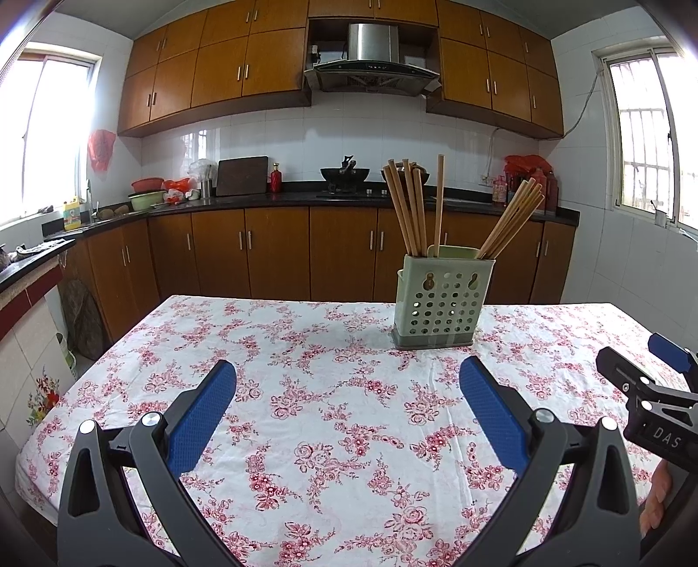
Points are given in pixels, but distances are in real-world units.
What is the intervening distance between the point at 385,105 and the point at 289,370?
6.622ft

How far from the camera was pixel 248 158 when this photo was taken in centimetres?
177.3

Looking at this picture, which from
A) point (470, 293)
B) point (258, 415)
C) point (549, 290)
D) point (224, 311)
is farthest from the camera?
point (549, 290)

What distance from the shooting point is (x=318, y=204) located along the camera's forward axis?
4.638 feet

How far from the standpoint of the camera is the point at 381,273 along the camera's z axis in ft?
5.133

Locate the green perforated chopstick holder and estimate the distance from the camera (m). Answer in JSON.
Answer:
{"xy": [441, 301], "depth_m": 0.353}

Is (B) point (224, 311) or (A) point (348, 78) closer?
(B) point (224, 311)

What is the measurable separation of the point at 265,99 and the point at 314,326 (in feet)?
5.639

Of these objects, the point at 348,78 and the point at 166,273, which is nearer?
the point at 348,78

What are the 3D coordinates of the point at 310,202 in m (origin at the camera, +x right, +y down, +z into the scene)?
(-0.205, -0.441, 1.410)

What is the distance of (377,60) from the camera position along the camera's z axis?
4.282 feet

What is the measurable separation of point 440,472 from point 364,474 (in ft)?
0.227

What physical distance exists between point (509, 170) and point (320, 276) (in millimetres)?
1709

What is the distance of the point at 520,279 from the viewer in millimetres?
1584

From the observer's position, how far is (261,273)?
5.089 feet

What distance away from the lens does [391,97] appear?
5.464ft

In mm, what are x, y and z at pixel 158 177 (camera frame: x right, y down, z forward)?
(-1532, -855, 1648)

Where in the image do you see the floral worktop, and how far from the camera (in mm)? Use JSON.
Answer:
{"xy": [306, 349], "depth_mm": 372}

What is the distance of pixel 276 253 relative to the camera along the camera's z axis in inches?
59.27
